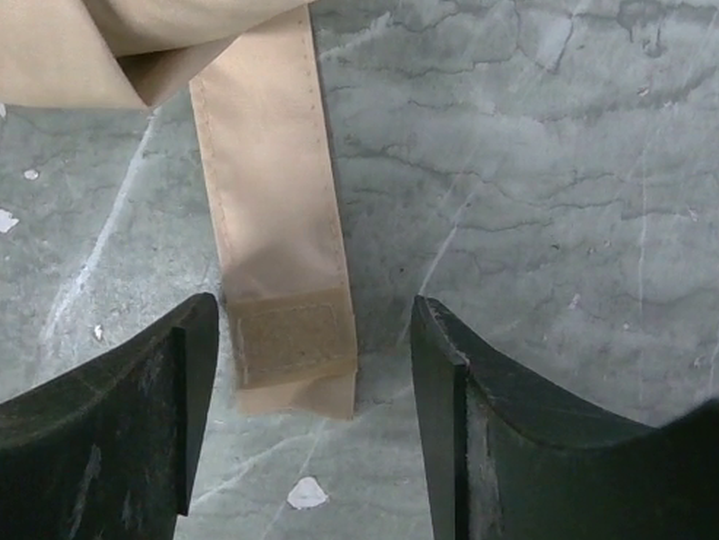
(1) what is distance of point (570, 352) to the camera
Round it.
Solution: Depth: 15cm.
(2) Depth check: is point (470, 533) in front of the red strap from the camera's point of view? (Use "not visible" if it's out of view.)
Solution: not visible
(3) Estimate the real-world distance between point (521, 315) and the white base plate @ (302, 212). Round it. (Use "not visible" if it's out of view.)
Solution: not visible
(4) Give a pixel on the tan strap, and its distance along the optical axis in centimetres. (Use "not visible" if it's out of view.)
Solution: (277, 218), 15cm
